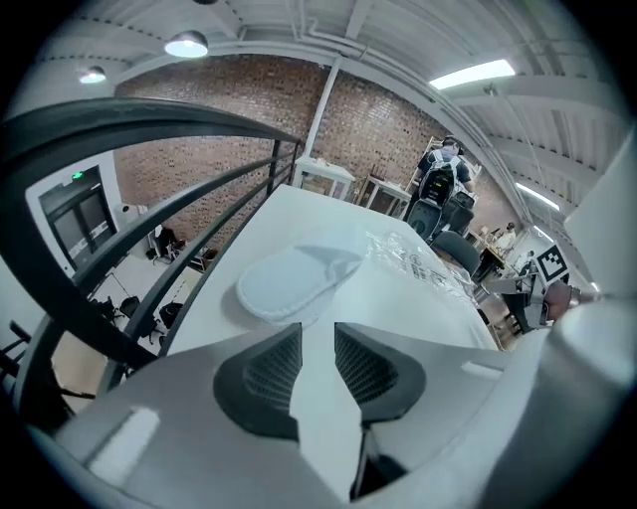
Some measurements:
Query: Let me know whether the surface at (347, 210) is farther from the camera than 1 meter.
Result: no
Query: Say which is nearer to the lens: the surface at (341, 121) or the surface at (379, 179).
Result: the surface at (341, 121)
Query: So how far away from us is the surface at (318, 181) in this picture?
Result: 2.60 meters
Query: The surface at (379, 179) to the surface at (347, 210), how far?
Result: 2.45 meters
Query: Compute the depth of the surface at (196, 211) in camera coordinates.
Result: 2.76 meters
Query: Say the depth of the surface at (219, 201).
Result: 2.70 meters
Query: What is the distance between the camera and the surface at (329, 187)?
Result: 2.66 meters
